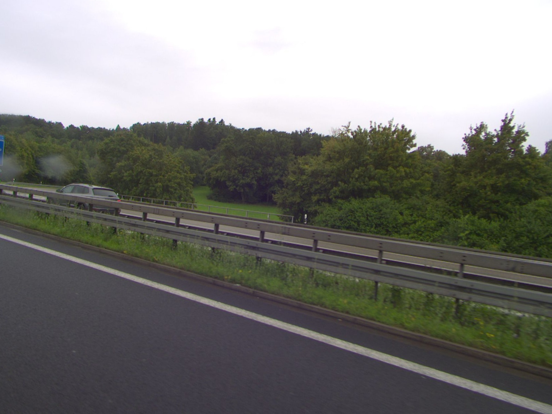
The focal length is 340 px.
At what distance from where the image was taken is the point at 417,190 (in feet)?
81.0

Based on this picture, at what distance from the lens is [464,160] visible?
2370cm

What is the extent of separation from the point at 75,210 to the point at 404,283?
9.66 m

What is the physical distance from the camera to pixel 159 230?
8889 mm

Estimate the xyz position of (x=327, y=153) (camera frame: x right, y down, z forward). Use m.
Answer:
(4.37, -4.43, 29.57)

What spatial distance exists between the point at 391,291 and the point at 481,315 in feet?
4.88

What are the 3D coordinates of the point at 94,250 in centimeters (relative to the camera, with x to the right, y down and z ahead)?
(-504, 116, 918)

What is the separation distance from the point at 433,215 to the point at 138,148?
34775mm

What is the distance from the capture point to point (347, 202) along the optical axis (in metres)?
25.2

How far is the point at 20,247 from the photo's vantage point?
26.3 feet

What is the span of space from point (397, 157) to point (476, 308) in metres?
20.9

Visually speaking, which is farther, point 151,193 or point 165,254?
point 151,193

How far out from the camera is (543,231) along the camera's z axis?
18.8 metres

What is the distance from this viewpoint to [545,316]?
502 centimetres

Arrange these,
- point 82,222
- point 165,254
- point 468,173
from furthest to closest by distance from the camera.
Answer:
point 468,173 → point 82,222 → point 165,254

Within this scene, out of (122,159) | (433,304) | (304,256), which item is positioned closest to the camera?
(433,304)

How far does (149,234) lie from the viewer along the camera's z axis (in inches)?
356

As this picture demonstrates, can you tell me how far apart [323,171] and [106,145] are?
32348 mm

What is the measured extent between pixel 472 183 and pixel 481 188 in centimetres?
54

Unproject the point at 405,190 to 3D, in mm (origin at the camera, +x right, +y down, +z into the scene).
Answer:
(9532, -1149, 25745)

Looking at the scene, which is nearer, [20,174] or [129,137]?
[129,137]

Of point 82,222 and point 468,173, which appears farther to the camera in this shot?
point 468,173

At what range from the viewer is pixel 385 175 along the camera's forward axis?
25.0 m
